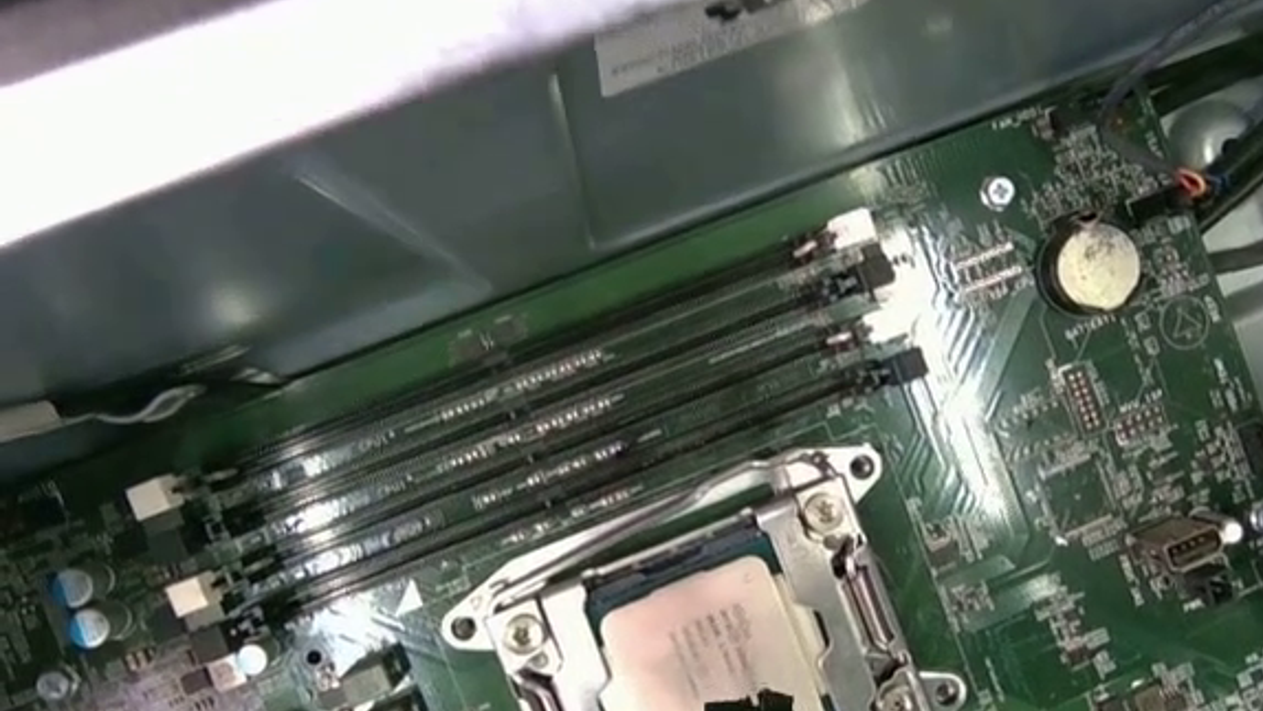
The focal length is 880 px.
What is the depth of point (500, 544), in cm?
18.9
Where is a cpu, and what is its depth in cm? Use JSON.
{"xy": [696, 628], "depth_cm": 18.6}
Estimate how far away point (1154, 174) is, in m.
0.201
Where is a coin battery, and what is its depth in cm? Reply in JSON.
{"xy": [1085, 260], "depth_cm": 19.5}
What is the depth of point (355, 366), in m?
0.185
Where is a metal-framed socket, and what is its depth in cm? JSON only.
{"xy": [511, 632], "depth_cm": 18.5}
